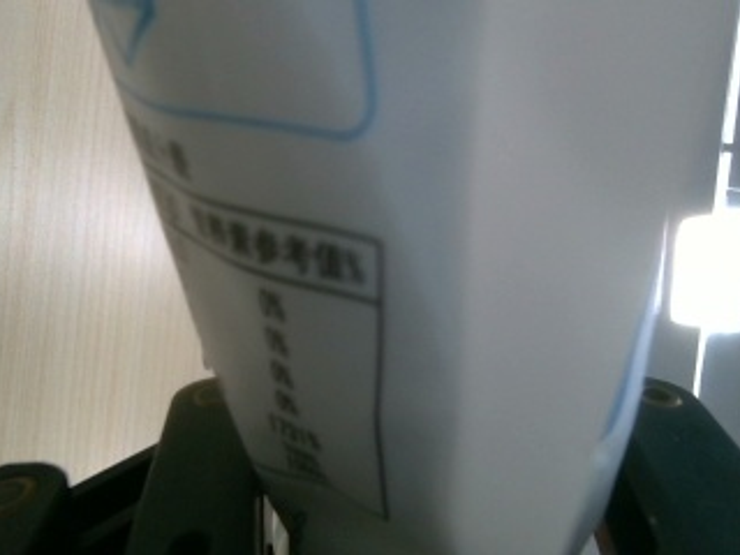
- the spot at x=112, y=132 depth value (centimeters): 22.5
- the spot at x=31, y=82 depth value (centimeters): 17.1
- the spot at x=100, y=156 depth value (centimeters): 21.8
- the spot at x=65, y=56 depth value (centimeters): 18.7
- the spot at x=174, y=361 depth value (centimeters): 33.0
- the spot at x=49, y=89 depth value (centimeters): 18.0
